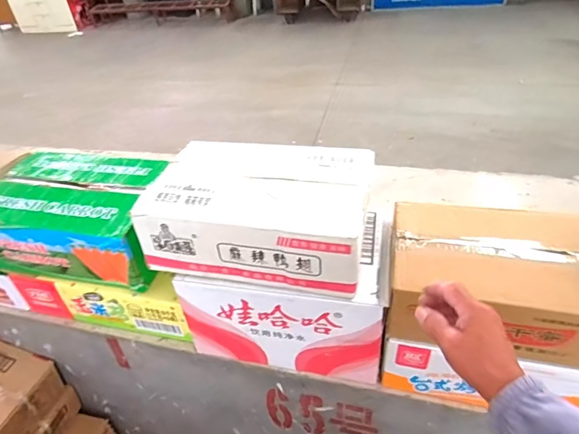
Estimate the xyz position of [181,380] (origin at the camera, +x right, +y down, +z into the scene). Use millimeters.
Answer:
(-265, 401, 978)

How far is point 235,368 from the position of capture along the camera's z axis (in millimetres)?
865

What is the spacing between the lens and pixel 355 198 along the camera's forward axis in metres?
0.675

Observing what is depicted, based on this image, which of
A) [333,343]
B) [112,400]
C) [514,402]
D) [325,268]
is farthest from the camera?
[112,400]

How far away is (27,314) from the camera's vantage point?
3.213 feet

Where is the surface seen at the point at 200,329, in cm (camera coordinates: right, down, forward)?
(-18.2, 23.0, 81.9)

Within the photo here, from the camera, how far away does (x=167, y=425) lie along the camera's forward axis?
3.915ft

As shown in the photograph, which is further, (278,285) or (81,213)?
(81,213)

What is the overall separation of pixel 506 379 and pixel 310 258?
29.4 centimetres

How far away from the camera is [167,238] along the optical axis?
0.683 meters

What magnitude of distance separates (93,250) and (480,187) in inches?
42.21

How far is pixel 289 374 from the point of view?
838mm

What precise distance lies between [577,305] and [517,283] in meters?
0.076

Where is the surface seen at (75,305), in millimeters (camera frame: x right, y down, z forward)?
(-493, 204, 907)

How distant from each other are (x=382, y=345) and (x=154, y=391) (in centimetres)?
66.2

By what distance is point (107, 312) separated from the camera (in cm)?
88.5

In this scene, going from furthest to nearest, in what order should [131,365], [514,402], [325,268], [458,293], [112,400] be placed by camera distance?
[112,400] > [131,365] > [325,268] > [458,293] > [514,402]

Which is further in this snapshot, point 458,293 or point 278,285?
point 278,285

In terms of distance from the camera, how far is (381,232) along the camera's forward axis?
78.2 cm

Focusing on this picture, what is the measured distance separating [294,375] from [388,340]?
236mm

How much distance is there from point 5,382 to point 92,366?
0.739 ft

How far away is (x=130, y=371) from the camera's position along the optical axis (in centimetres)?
101.0

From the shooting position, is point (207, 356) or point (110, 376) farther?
point (110, 376)
